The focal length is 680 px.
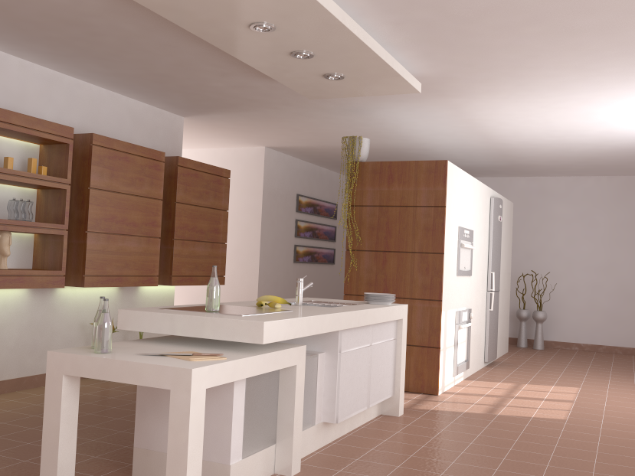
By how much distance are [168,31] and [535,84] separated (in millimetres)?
2721

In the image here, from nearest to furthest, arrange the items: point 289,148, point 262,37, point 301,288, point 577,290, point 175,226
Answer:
point 262,37, point 301,288, point 175,226, point 289,148, point 577,290

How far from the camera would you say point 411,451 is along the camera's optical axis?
155 inches

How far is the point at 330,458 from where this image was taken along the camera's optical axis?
374 centimetres

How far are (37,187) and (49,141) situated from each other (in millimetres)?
345

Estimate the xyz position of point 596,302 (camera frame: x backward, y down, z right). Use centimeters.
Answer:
(-958, 92, 395)

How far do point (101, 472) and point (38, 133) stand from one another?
2.57 metres

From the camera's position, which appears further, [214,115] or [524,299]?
[524,299]

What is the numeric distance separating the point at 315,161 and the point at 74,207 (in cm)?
472

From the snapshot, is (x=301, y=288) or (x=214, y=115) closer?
(x=301, y=288)

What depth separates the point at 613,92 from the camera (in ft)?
17.2

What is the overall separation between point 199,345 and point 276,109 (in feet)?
11.6

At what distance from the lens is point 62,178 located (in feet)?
16.5

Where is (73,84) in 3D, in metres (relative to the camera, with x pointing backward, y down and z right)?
(-5.60, -1.26, -2.00)

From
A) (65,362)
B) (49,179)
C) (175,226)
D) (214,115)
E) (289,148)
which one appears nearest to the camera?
(65,362)

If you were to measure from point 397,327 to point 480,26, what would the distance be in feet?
6.98

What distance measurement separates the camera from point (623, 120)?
6.16 metres

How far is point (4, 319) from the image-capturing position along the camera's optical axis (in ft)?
16.5

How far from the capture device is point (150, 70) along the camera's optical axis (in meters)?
5.25

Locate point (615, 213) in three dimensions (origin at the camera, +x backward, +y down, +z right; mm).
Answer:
(-9538, -341, 4208)

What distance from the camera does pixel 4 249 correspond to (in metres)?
4.72

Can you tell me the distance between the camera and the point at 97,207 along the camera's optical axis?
5361mm

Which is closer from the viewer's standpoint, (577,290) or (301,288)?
(301,288)
